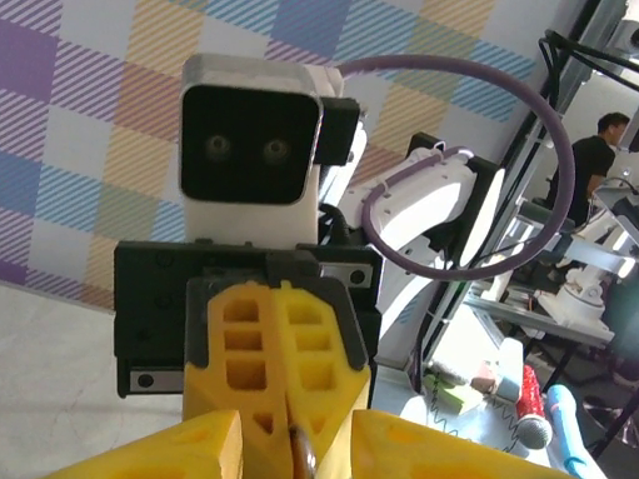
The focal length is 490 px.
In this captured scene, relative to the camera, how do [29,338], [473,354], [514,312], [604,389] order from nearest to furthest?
[29,338]
[473,354]
[514,312]
[604,389]

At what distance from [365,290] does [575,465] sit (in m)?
0.721

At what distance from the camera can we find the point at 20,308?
641mm

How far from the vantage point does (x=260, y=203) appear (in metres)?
0.174

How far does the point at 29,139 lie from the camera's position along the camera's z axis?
2.221ft

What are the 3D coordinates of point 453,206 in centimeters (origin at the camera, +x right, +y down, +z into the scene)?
(12.1, -2.9, 45.5)

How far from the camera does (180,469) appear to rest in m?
0.069

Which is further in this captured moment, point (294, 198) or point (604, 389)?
point (604, 389)

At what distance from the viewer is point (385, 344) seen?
0.841 meters

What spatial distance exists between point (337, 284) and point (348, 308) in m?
0.011

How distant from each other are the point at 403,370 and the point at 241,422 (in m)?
0.763

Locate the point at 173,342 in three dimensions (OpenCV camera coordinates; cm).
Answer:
(-5.3, 3.7, 17.5)

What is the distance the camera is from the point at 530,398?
0.836 metres

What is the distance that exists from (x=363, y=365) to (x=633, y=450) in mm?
2809

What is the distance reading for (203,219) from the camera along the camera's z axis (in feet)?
0.600

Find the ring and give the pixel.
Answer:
(306, 463)

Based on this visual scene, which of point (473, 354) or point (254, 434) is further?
point (473, 354)

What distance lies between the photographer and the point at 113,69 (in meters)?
0.651
